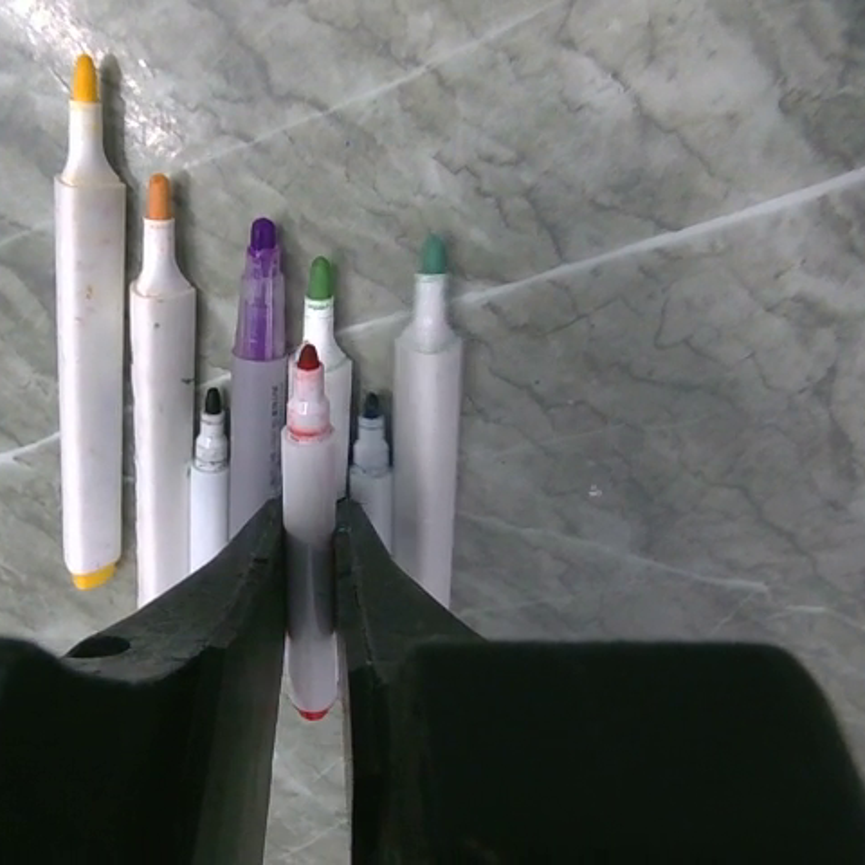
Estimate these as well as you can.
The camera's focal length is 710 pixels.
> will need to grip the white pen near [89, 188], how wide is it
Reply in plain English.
Maybe 1.2 centimeters.
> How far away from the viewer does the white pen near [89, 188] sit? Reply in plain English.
Close to 12.6 centimeters.
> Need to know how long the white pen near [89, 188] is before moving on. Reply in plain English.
It comes to about 11.1 centimeters.
